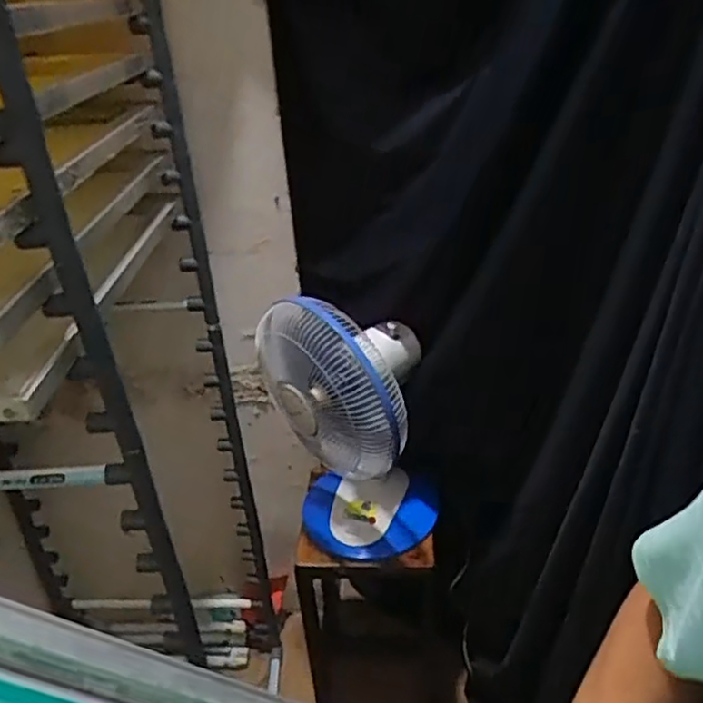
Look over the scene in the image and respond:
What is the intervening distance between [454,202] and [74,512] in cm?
109.2

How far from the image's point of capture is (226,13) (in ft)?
3.354

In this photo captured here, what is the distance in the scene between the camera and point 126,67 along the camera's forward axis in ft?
3.290

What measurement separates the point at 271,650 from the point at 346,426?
35.34 inches

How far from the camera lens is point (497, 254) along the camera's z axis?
1.056 m

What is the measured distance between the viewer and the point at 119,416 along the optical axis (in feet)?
2.505

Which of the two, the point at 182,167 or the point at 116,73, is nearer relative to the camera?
the point at 116,73

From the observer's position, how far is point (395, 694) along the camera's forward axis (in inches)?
57.87

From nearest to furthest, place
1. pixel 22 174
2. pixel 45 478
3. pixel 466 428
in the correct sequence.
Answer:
1. pixel 22 174
2. pixel 45 478
3. pixel 466 428

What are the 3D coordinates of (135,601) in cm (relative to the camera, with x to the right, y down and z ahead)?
(-55.3, 64.2, 167.0)

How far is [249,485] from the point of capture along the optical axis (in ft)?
4.668

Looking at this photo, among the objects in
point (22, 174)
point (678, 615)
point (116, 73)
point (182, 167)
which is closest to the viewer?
point (678, 615)

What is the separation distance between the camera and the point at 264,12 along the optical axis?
3.604ft

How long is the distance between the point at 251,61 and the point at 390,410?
654 mm

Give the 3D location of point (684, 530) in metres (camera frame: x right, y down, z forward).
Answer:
(0.200, 0.108, 0.392)

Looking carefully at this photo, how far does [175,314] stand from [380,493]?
53.0 cm

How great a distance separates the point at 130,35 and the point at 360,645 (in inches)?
51.85

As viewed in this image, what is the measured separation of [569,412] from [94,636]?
0.786 metres

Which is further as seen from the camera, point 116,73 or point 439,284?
point 439,284

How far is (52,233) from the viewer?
632mm

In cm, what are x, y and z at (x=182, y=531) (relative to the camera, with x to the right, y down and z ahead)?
(-42.4, 45.1, 163.1)

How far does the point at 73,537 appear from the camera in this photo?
60.35 inches

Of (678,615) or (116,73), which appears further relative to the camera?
(116,73)
